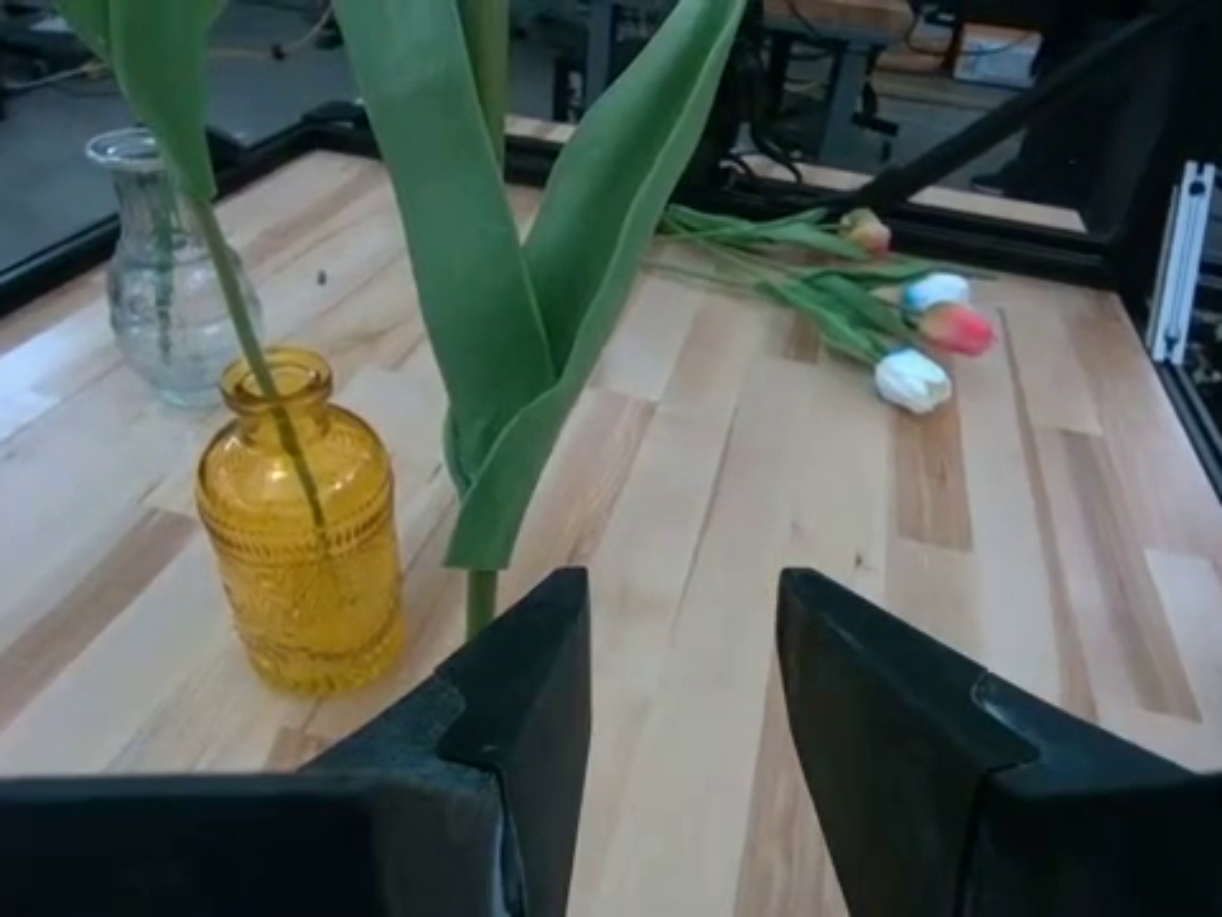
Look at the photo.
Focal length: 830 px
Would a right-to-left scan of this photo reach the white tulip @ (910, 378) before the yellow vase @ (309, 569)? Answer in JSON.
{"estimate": "yes"}
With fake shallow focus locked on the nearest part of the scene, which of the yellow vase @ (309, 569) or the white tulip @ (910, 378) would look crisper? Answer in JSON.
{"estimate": "the yellow vase"}
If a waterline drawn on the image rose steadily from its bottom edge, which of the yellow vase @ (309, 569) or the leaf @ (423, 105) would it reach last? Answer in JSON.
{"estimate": "the leaf"}
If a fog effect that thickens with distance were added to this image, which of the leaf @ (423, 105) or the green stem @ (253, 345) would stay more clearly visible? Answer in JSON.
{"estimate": "the leaf"}
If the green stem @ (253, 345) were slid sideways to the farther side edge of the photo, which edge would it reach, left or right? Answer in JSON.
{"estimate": "right"}
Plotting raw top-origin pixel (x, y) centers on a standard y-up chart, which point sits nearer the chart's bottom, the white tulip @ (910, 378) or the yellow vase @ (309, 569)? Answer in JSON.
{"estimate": "the white tulip"}
